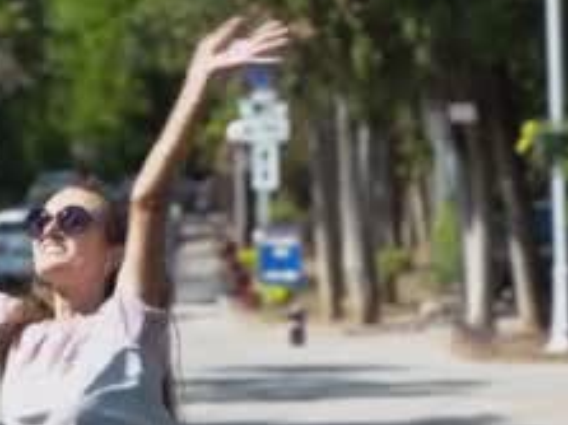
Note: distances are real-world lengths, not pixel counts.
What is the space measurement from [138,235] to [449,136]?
115 ft

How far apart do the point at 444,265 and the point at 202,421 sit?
28.7 metres

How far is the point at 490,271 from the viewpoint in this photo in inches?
1627

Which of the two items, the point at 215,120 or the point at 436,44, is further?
the point at 215,120

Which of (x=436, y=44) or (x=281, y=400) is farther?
(x=436, y=44)

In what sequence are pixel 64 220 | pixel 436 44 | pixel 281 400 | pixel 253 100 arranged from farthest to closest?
pixel 253 100 > pixel 436 44 > pixel 281 400 > pixel 64 220

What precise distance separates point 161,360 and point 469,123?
3358 centimetres

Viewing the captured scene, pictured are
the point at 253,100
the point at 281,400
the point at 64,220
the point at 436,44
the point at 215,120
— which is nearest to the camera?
the point at 64,220

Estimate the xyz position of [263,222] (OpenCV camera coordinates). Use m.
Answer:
(-0.36, 0.18, 54.14)

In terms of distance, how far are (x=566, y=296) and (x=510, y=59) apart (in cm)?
371

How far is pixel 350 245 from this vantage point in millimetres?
48218

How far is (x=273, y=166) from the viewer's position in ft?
157

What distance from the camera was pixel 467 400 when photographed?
92.9 ft

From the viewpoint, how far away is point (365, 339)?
144 feet

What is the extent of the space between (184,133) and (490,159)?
3551 centimetres

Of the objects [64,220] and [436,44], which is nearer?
[64,220]

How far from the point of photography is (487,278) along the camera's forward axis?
41.0 metres

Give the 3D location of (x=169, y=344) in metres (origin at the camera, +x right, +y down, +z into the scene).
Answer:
(-0.25, 0.29, 6.71)

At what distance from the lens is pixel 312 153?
5251 centimetres

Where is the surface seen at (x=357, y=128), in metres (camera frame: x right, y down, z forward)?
(1.13, -1.29, 47.72)

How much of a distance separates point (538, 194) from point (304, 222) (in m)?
15.8

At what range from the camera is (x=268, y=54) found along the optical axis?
21.5 ft

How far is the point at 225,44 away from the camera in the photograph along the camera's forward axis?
6587 mm
